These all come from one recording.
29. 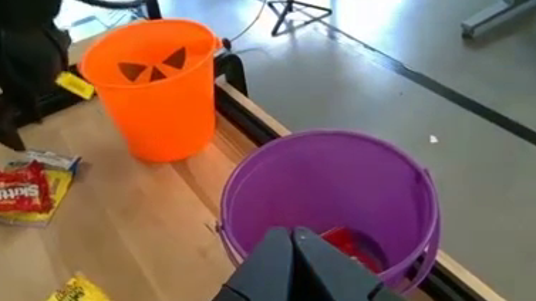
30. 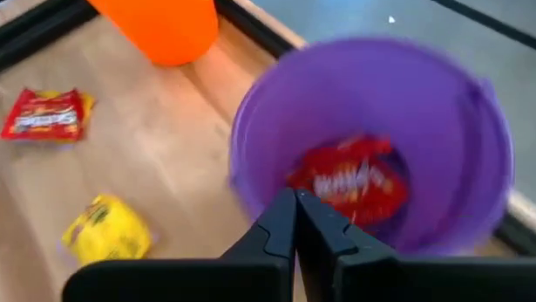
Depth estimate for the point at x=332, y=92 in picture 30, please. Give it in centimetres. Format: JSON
{"value_cm": 21.7}
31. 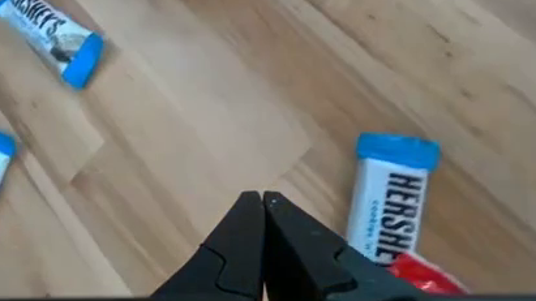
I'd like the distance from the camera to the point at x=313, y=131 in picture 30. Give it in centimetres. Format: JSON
{"value_cm": 24.7}
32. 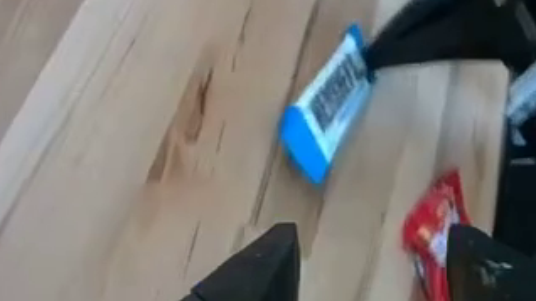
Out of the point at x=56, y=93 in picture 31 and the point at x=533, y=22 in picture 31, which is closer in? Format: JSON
{"value": "point at x=533, y=22 in picture 31"}
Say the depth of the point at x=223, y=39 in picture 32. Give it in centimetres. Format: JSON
{"value_cm": 21.8}
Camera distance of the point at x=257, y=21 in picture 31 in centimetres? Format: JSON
{"value_cm": 22.2}
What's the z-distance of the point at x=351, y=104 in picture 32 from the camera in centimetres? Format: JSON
{"value_cm": 27.1}
